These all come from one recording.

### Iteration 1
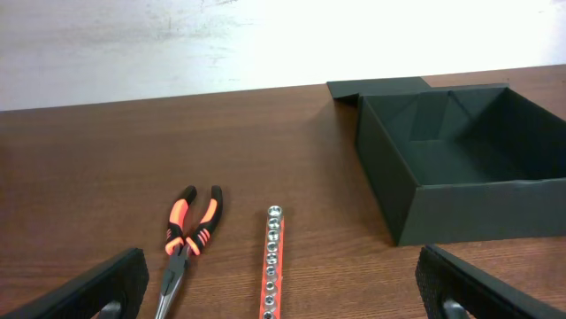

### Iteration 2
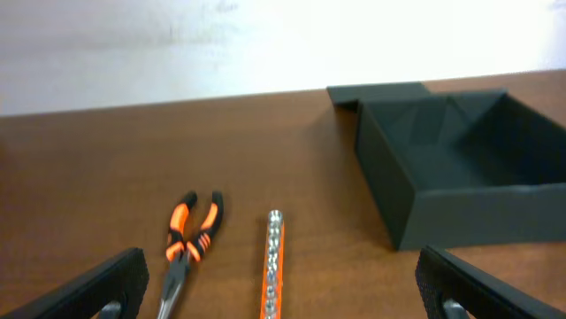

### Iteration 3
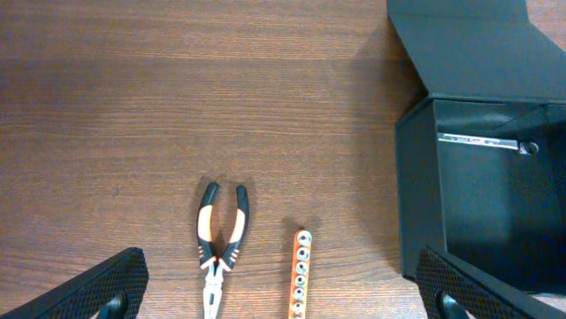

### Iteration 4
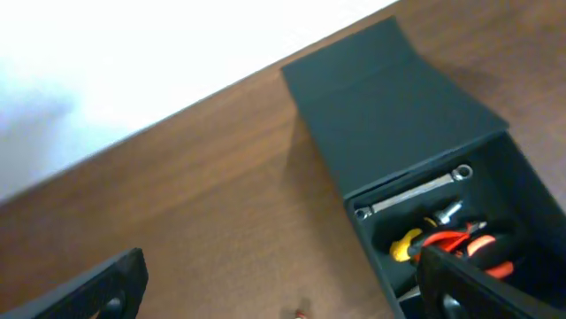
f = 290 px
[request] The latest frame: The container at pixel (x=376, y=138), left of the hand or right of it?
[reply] I'd say right.
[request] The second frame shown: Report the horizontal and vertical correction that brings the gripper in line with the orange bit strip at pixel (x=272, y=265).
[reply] You'd go 0 inches left and 5 inches down.
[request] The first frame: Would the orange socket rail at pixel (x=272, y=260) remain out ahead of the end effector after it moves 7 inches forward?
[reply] no
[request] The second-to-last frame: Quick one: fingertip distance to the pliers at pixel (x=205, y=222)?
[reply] Something like 9 inches.
